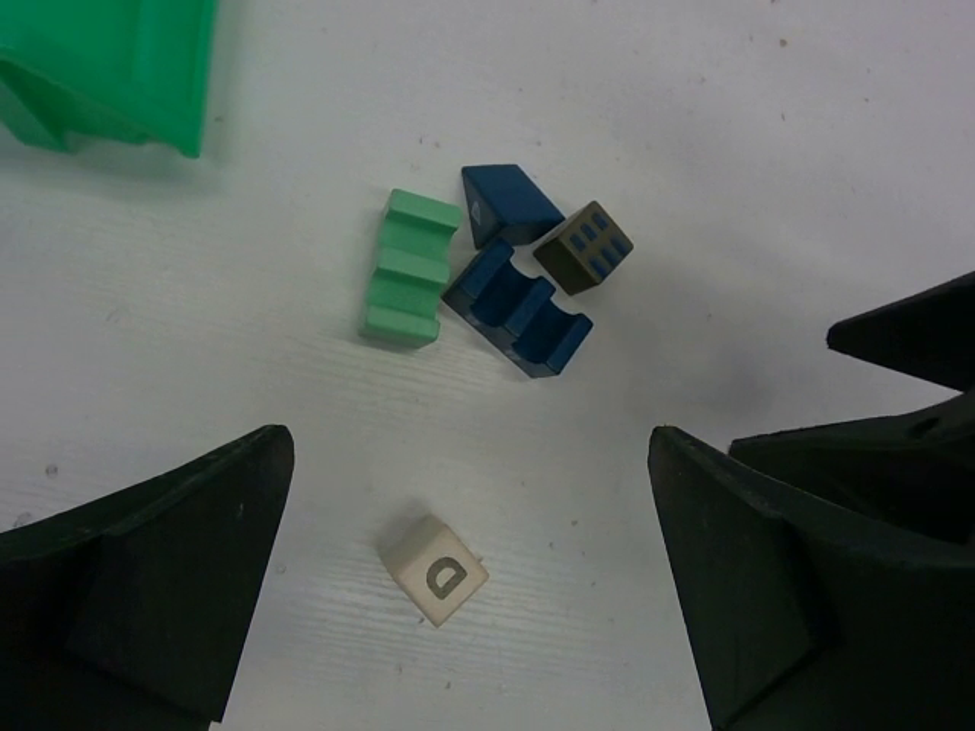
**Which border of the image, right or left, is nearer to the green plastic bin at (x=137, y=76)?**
Left.

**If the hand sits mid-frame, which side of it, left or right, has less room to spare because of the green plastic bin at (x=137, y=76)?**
Left.

